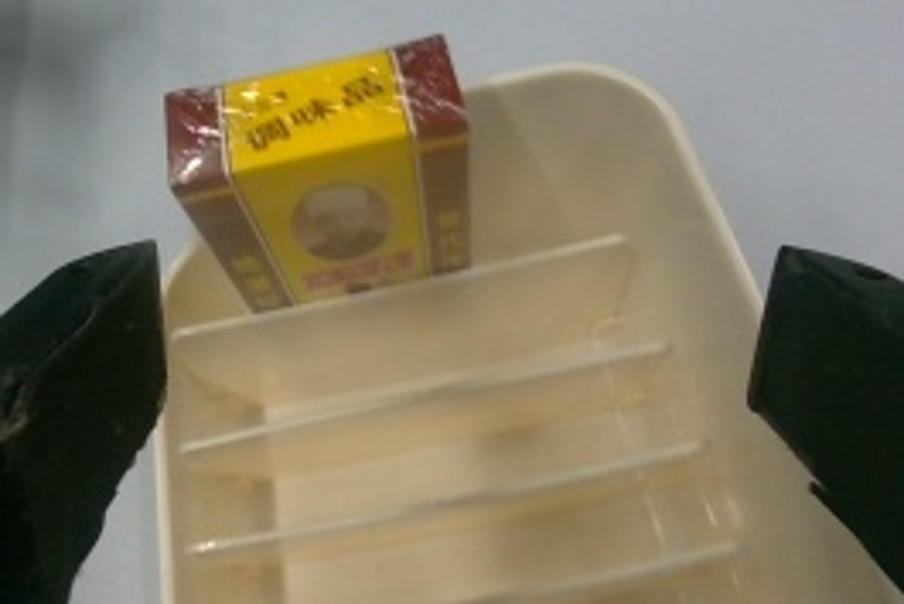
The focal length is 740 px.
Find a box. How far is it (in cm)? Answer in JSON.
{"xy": [318, 151], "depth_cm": 14.2}
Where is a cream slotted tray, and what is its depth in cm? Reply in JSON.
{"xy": [499, 445], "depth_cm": 23.4}
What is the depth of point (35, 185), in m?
0.303
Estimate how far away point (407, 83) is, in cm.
14.7
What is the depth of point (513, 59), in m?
0.308
